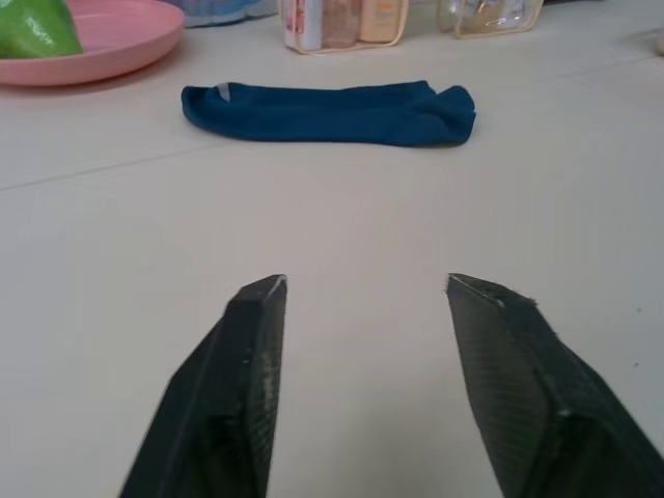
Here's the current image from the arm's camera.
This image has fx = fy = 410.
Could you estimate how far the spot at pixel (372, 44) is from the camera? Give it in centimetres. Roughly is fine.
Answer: 42 centimetres.
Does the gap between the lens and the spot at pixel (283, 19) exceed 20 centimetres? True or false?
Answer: True.
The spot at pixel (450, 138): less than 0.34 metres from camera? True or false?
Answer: True.
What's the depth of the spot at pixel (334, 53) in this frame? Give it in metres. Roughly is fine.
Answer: 0.40 metres.
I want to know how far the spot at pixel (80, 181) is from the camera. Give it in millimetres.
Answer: 228 millimetres.
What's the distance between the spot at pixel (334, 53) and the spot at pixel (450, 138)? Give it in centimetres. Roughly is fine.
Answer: 20 centimetres.
